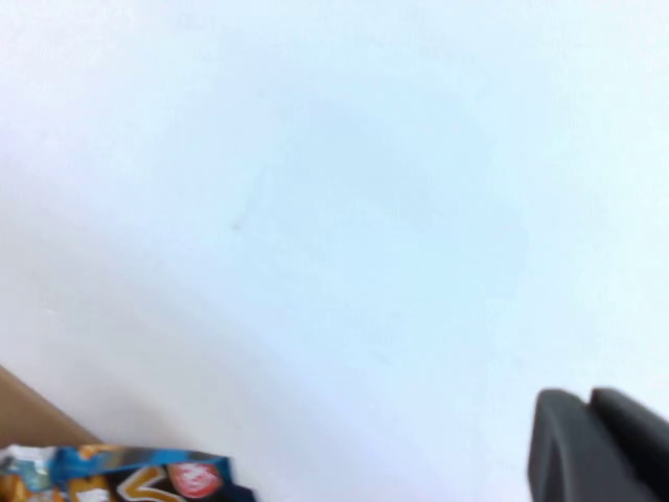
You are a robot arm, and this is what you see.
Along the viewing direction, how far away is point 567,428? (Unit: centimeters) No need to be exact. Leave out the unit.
10
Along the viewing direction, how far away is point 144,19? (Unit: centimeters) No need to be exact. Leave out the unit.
35
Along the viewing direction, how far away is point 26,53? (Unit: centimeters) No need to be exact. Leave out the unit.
36
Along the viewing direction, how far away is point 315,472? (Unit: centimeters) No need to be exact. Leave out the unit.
44
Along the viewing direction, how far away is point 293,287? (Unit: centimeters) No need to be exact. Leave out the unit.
39
